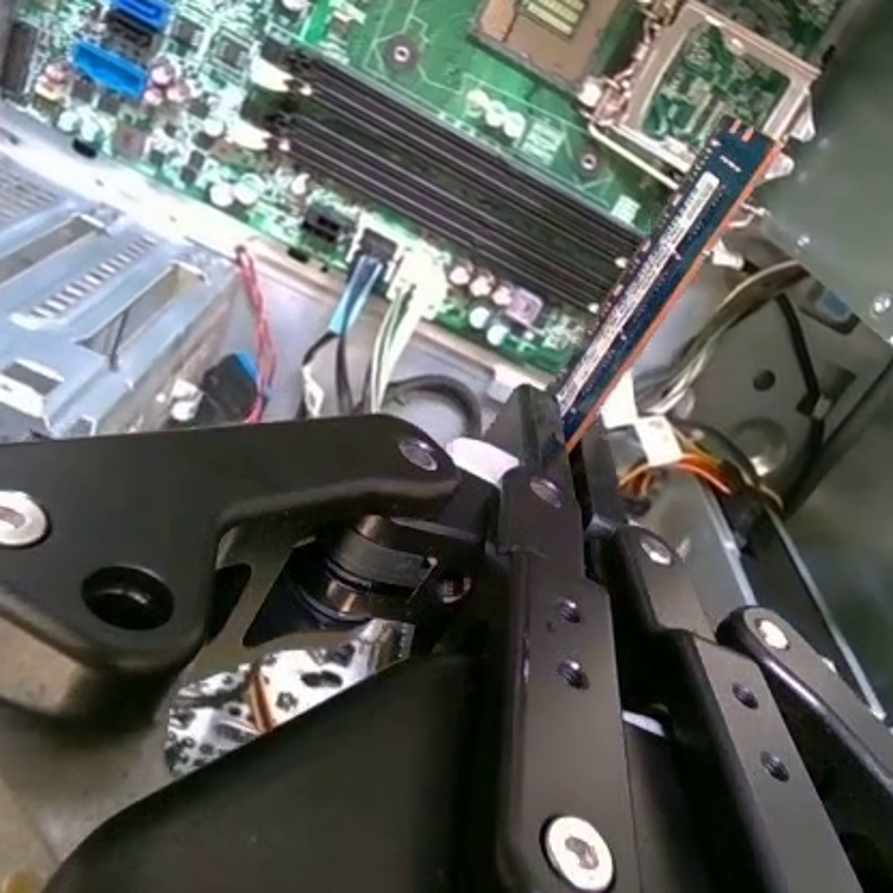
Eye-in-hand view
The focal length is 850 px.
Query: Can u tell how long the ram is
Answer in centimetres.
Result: 5.4 cm.
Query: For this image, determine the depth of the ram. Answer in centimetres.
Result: 13.3 cm.
